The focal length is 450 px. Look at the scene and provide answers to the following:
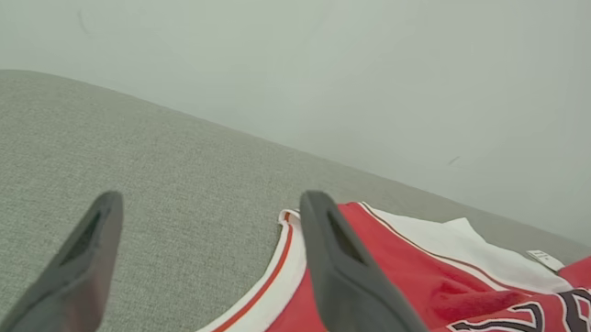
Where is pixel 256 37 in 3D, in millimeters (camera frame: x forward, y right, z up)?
(578, -51, 167)

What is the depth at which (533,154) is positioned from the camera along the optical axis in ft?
2.251

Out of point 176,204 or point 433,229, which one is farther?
point 433,229

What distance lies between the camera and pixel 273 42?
58.3cm

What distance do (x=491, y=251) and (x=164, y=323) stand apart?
259mm

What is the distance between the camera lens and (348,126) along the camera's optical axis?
0.642 metres

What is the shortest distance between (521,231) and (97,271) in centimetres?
50.8

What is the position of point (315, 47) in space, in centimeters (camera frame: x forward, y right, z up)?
(59.1, 2.3, 15.3)

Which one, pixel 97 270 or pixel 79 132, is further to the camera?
pixel 79 132

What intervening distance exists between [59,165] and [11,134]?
5.5 cm

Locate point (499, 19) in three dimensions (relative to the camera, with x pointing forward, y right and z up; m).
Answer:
(0.603, 0.246, 0.181)

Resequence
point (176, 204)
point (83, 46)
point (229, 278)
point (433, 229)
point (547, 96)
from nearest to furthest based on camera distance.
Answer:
point (229, 278)
point (176, 204)
point (433, 229)
point (83, 46)
point (547, 96)

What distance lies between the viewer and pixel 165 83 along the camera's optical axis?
1.933ft

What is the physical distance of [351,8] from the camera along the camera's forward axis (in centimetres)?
57.7

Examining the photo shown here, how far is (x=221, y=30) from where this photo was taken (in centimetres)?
57.0

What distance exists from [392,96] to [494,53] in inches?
5.20

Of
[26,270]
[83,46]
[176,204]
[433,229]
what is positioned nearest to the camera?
[26,270]

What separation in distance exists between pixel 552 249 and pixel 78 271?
20.08 inches

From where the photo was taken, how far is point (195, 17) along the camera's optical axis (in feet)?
1.835

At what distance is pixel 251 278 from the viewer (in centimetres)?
25.6

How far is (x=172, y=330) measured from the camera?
20.7 cm

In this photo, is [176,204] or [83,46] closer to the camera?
[176,204]

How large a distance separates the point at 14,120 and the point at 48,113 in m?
0.032
